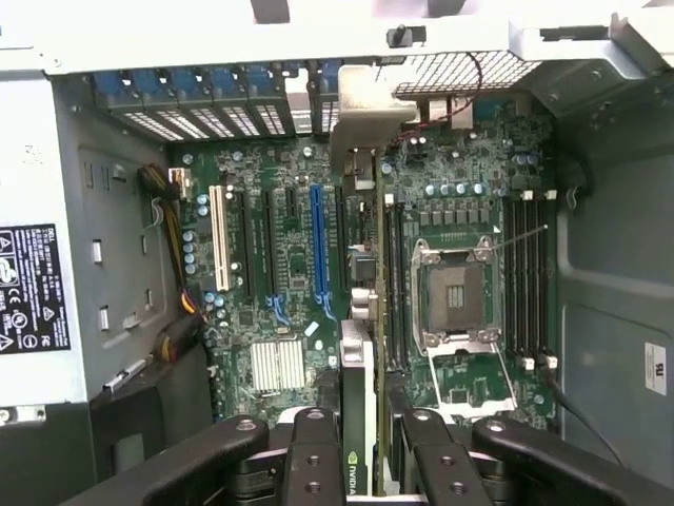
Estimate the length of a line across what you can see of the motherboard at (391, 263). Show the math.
Actual size ≈ 32.2 cm
Endpoints: (184, 263), (555, 263)
Size in pixels = 555 − 184 = 371 px
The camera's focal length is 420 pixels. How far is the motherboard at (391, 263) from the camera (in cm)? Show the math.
Distance from the camera = focal length × actual size / size in pixels = 420 × 32.2 / 371 = 36.5 cm
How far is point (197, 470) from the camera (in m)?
0.083
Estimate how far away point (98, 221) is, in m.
0.236
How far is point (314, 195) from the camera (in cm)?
34.4
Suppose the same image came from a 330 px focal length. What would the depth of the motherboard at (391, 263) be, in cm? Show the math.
Distance from the camera = focal length × actual size / size in pixels = 330 × 32.2 / 371 = 28.6 cm
